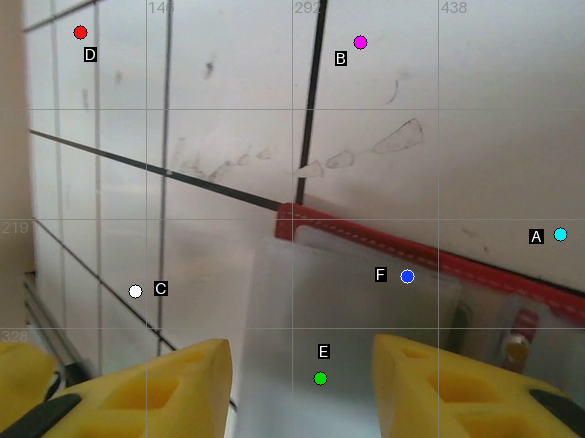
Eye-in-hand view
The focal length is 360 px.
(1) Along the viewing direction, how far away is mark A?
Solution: Approx. 3.1 inches
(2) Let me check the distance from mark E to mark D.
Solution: Approx. 11.5 inches
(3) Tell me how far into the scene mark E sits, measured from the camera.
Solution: Approx. 4.6 inches
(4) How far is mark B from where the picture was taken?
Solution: Approx. 4.2 inches
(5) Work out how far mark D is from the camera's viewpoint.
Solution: Approx. 10.4 inches
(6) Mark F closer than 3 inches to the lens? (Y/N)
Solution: N
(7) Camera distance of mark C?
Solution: Approx. 9.3 inches
